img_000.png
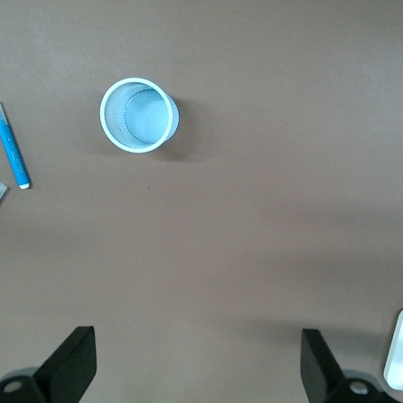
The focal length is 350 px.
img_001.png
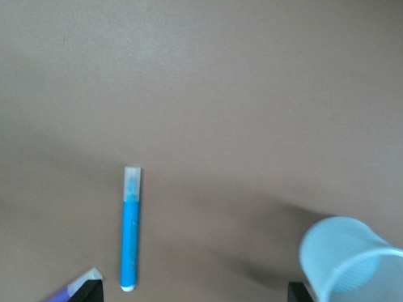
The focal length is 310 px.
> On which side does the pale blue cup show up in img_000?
Left.
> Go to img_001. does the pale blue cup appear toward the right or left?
Right.
